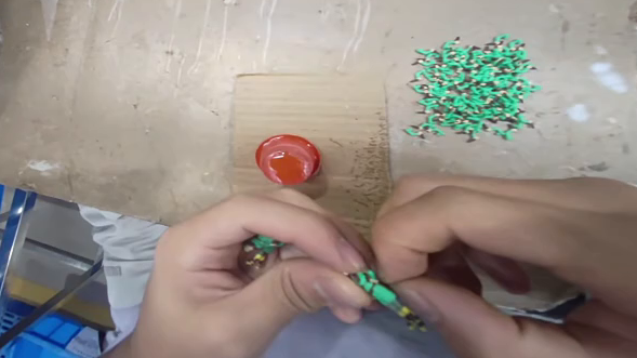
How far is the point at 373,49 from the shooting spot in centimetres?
20.3

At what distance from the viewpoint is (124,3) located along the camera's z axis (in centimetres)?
17.9

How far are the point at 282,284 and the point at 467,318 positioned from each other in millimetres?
55

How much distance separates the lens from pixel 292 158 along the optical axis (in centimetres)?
18.7

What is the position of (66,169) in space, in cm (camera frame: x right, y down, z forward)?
(-18.5, -0.1, 22.3)

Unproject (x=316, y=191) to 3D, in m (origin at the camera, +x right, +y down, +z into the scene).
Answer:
(-0.002, 0.009, 0.219)

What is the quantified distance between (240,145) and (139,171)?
0.263 feet

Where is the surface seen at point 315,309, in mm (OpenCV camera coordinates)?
(-4, 59, 150)

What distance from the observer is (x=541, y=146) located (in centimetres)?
22.6

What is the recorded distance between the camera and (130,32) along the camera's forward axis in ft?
0.62

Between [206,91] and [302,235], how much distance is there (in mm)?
139

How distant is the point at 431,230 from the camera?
0.12m

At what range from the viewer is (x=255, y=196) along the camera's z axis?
0.439ft

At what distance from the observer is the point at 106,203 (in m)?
0.23

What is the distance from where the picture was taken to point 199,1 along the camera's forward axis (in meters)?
0.18
